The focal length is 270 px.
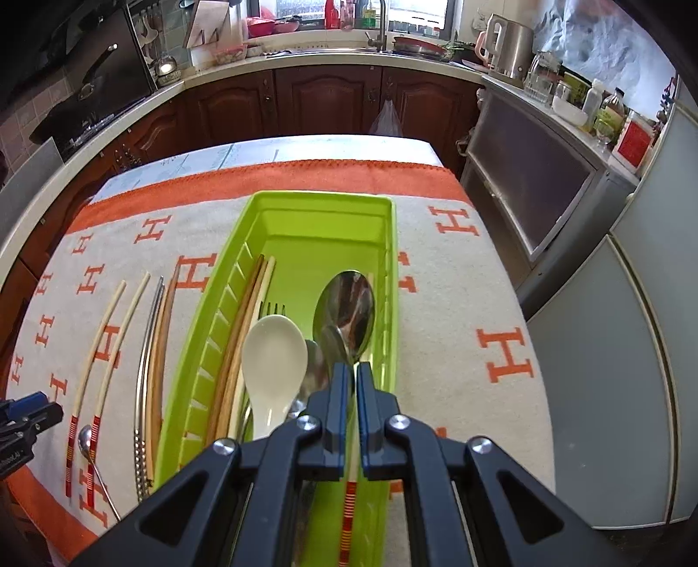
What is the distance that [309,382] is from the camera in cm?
14.9

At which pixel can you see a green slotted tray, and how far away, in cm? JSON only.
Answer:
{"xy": [323, 218], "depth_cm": 22.0}

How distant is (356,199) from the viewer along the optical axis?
0.673 feet

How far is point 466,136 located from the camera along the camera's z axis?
2.710ft

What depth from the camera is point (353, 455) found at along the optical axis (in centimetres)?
14.0

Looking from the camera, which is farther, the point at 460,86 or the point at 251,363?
the point at 460,86

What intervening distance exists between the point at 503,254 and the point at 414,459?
798 millimetres

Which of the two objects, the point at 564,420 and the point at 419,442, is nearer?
the point at 419,442

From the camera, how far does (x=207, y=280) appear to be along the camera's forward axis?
211mm

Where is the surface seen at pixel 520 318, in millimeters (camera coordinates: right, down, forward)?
(149, 16, 199)

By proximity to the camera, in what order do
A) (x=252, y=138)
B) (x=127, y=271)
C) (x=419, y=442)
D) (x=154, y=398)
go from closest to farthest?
(x=419, y=442) → (x=154, y=398) → (x=127, y=271) → (x=252, y=138)

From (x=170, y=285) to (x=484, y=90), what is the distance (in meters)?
1.050

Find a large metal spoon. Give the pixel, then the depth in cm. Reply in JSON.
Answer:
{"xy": [345, 314], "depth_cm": 16.1}

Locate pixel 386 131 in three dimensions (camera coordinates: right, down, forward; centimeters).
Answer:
(13.0, -60.0, 80.3)

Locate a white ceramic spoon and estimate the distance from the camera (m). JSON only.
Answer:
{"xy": [273, 367], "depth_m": 0.154}

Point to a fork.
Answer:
[273, 309]

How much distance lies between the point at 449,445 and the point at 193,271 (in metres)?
0.239

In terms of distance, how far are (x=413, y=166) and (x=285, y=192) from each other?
0.655 feet

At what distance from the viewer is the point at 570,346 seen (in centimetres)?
41.9

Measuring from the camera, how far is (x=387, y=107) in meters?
0.743

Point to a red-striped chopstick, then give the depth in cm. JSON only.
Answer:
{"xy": [349, 510], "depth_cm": 12.1}

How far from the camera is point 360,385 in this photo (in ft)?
0.341
